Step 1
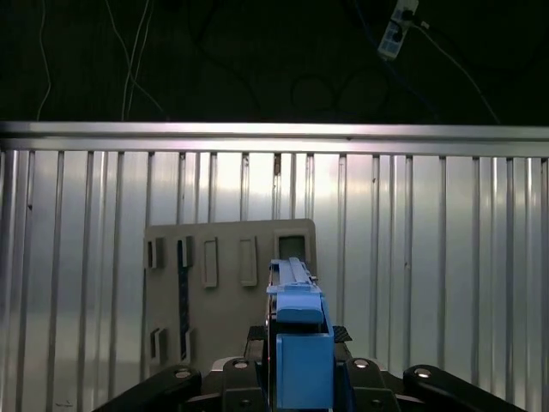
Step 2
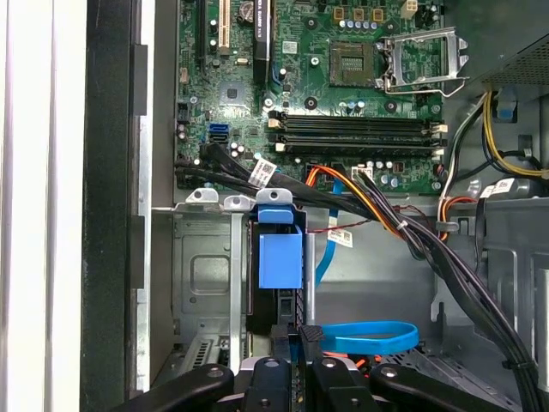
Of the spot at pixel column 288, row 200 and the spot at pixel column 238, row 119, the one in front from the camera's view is the spot at pixel column 288, row 200.
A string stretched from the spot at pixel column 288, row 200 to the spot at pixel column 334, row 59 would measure 0.21 m.
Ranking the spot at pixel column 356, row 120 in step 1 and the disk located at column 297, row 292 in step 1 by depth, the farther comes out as the spot at pixel column 356, row 120 in step 1.
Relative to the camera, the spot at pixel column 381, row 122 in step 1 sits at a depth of 1.23 m.
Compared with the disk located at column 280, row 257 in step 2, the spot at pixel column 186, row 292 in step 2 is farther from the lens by 0.15 m.
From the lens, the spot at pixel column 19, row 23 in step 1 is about 1.35 m away.
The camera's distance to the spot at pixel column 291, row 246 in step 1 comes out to 0.40 m.
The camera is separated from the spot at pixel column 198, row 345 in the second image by 0.29 m.
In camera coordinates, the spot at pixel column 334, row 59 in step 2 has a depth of 0.31 m.
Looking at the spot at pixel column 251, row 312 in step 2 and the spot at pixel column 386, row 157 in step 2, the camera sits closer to the spot at pixel column 251, row 312 in step 2.
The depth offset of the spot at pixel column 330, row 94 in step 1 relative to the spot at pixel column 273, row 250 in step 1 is 0.84 m.
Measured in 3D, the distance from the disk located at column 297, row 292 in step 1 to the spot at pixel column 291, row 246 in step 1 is 0.26 m.
